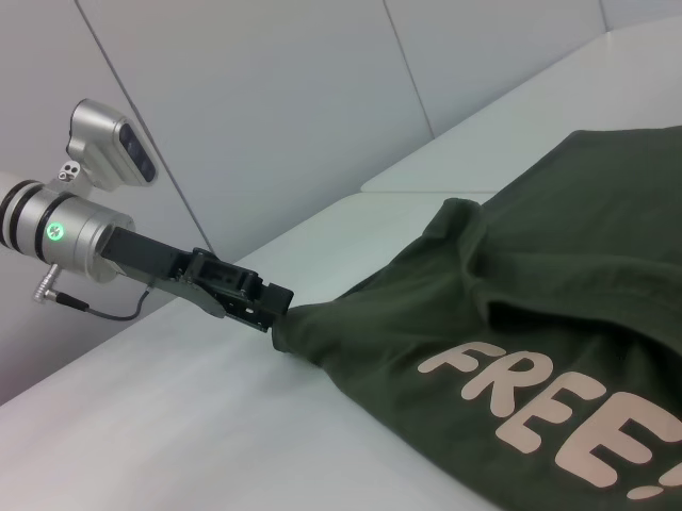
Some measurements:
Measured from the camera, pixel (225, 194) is 0.894 metres away.
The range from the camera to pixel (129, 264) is 0.492 metres.
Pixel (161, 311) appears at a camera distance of 0.787 metres.
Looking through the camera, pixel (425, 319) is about 0.477 metres away.
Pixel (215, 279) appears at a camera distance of 0.487 metres.
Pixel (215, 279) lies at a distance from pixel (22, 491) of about 0.230 metres.
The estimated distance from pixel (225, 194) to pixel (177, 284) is 0.418 metres.
